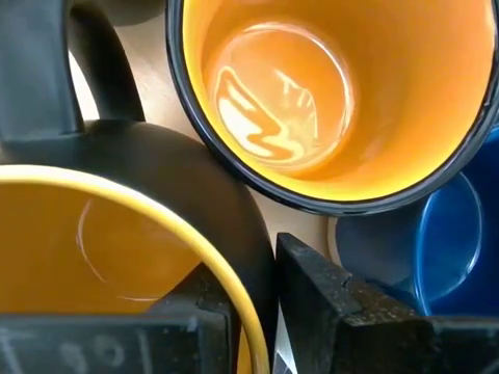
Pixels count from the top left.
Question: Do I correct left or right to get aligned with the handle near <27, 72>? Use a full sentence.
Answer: To grasp the handle near <27, 72>, the jaws have to slide left.

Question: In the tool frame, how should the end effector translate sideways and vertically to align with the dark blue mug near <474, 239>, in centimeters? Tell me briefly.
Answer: It's 13.9 cm to the right and 4.4 cm down.

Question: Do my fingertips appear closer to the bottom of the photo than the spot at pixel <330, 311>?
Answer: No.

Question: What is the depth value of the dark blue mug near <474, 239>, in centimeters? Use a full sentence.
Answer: The distance between the camera and the dark blue mug near <474, 239> comes out to 20.3 cm.

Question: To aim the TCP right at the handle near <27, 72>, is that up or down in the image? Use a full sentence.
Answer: In the camera picture, the jaws need to travel toward the handle near <27, 72> by going up.

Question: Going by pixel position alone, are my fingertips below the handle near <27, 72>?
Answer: Yes.

